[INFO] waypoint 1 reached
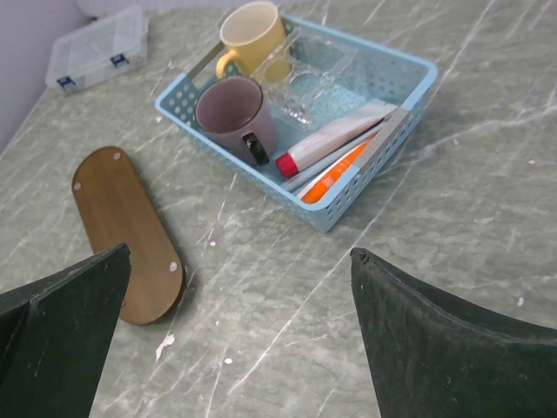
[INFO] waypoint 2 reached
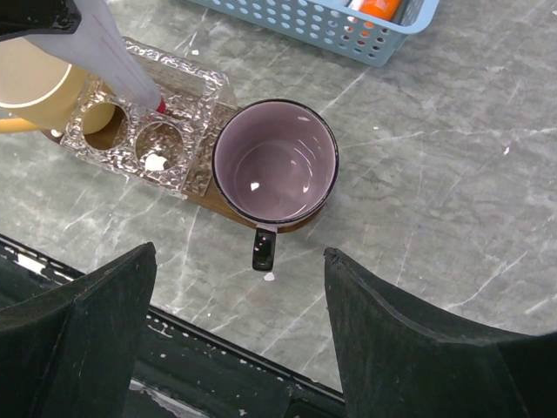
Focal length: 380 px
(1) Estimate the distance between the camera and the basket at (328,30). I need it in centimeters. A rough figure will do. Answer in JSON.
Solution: {"estimate_cm": 35}
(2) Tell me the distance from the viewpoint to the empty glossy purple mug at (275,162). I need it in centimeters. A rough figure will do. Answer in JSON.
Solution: {"estimate_cm": 34}
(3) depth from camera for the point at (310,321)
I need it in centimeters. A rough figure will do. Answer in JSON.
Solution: {"estimate_cm": 37}
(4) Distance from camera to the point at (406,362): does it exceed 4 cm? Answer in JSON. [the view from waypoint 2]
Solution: {"estimate": true}
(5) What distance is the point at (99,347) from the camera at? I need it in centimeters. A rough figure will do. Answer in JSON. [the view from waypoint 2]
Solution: {"estimate_cm": 9}
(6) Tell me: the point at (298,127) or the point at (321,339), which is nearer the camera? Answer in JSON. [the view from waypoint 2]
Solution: {"estimate": "point at (298,127)"}
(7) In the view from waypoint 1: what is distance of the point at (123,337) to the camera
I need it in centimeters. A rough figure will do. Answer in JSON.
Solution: {"estimate_cm": 45}
